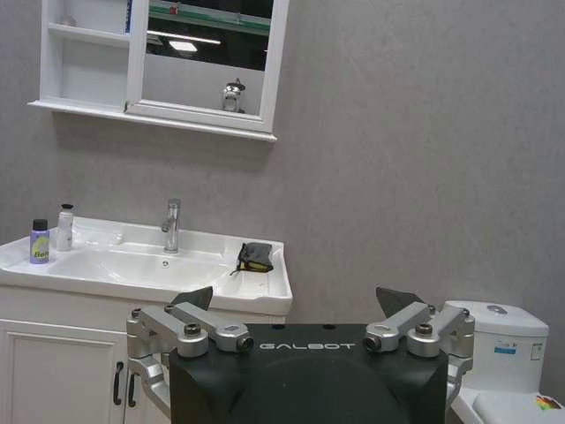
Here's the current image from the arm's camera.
Roughly how far is pixel (x=410, y=223) from pixel (x=526, y=31) in the actual scene? Don't use digits.
eighty-one centimetres
How far off is pixel (x=526, y=31) from whoever took this picture? Don't use digits.
one hundred twenty-four centimetres
Camera-to-pixel (x=301, y=174) range? Don't use digits.
one hundred twenty-eight centimetres
By what amount is pixel (x=410, y=223) deeper than pixel (x=142, y=40)? Don't use digits.
twenty-seven centimetres
Checking: how far is pixel (x=379, y=96) from my camera right now? Don't use digits.
one hundred twenty-five centimetres
Tell me if pixel (x=27, y=20) is nearer to the camera than 50 centimetres.
no
How far is pixel (x=541, y=143) from where the picture was taken? Don't use digits.
one hundred thirty-one centimetres
